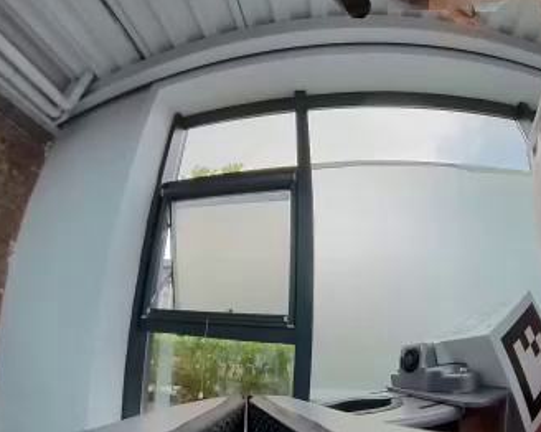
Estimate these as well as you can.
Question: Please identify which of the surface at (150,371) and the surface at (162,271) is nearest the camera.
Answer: The surface at (150,371)

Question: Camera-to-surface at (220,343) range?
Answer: 1.14 metres

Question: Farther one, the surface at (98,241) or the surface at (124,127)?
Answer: The surface at (124,127)

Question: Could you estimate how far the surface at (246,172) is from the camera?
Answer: 1.49 metres

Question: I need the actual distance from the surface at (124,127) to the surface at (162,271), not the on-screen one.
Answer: 1.03 metres

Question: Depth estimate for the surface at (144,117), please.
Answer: 1.54 metres

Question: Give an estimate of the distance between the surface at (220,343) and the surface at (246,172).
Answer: 0.98 metres

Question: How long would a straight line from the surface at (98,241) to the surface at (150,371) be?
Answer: 0.80 metres

